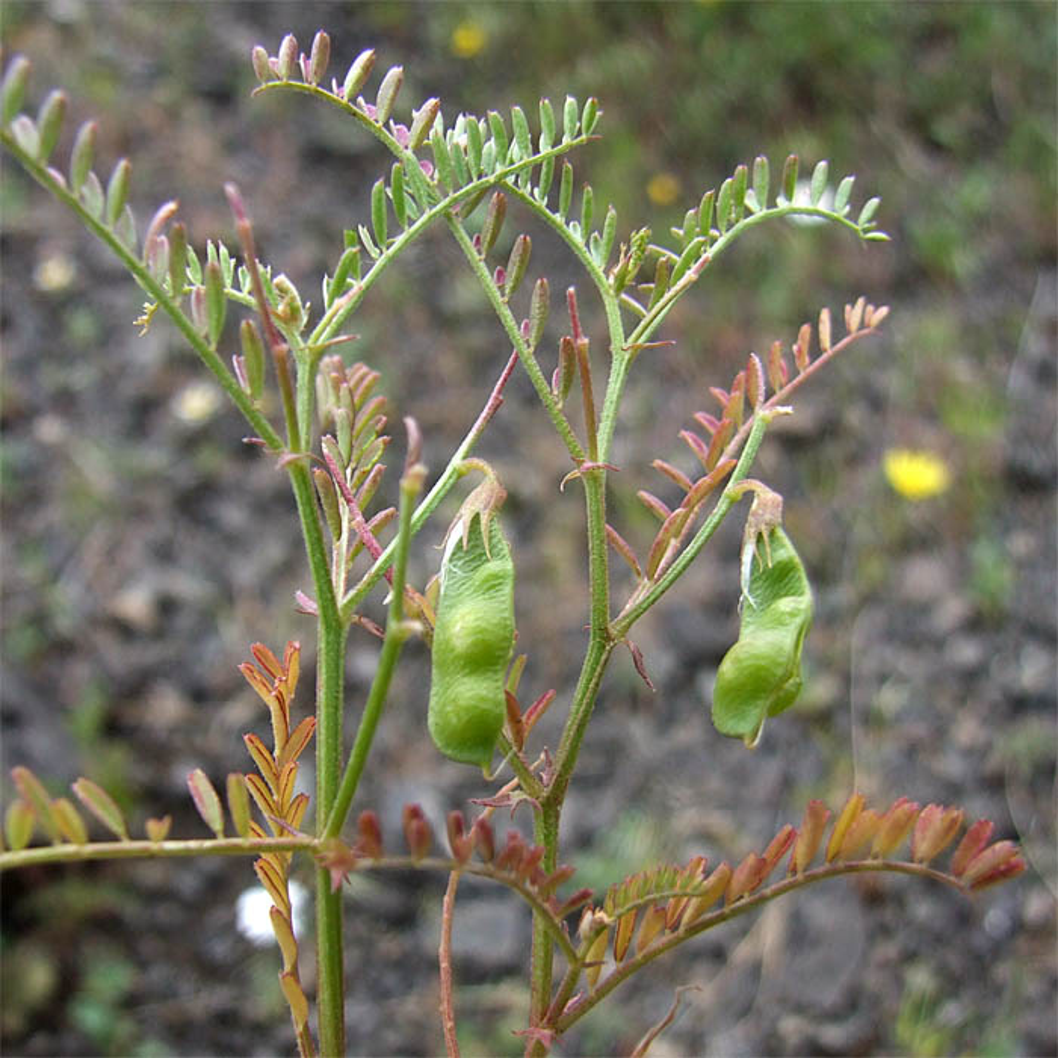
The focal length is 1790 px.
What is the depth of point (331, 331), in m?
0.138
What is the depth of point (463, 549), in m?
0.136
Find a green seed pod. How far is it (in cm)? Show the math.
Location: (473, 643)
Edges: (464, 761), (479, 516)
Apparent size = sqrt((479 - 464)**2 + (761 - 516)**2) = 245 px
Real size ~ 1.8 cm
Depth = focal length * real size / apparent size = 1790 * 1.8 / 245 = 13.2 cm
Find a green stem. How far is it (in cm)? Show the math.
Location: (383, 662)
Edges: (337, 835), (422, 469)
Apparent size = sqrt((422 - 337)**2 + (835 - 469)**2) = 376 px
Real size ~ 2.5 cm
Depth = focal length * real size / apparent size = 1790 * 2.5 / 376 = 11.9 cm
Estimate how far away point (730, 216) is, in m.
0.154
